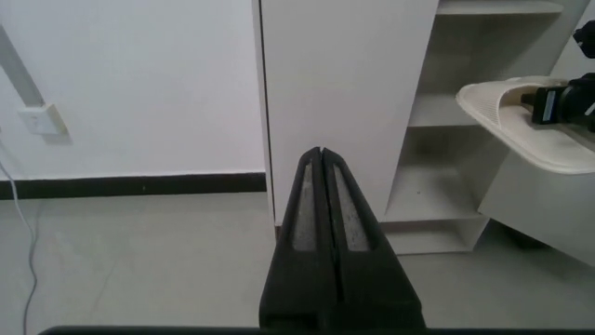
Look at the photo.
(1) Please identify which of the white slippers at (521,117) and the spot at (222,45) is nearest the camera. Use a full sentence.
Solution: Of the white slippers at (521,117) and the spot at (222,45), the shallower in depth is the white slippers at (521,117).
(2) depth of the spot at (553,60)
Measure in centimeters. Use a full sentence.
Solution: The range from the camera to the spot at (553,60) is 43.6 cm.
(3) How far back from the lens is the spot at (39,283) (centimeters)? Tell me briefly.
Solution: The spot at (39,283) sits 63.8 cm from the camera.
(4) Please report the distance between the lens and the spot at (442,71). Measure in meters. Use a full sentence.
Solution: From the viewpoint of this photo, the spot at (442,71) is 0.668 m away.
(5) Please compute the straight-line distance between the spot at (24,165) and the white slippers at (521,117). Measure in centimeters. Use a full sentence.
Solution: The distance from the spot at (24,165) to the white slippers at (521,117) is 102.7 cm.
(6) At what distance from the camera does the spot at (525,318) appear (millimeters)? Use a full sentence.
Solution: The camera is separated from the spot at (525,318) by 603 mm.
